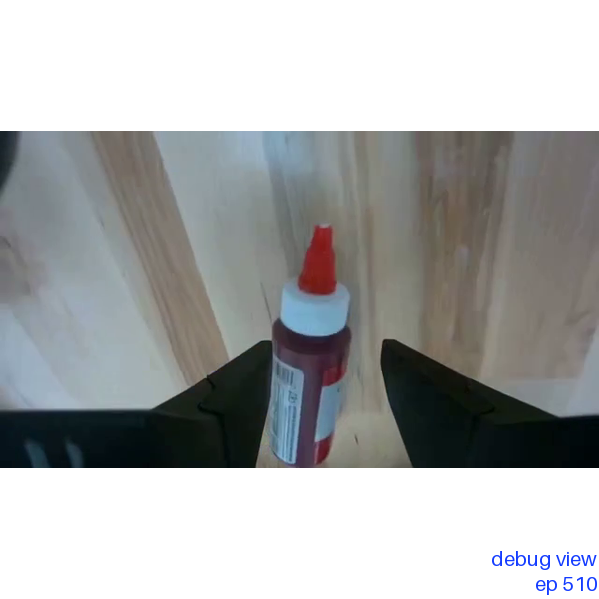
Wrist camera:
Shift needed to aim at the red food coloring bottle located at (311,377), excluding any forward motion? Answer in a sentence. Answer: In the wrist camera view, aligning the jaws with the red food coloring bottle located at (311,377) takes a move of 7mm left and 8mm down.
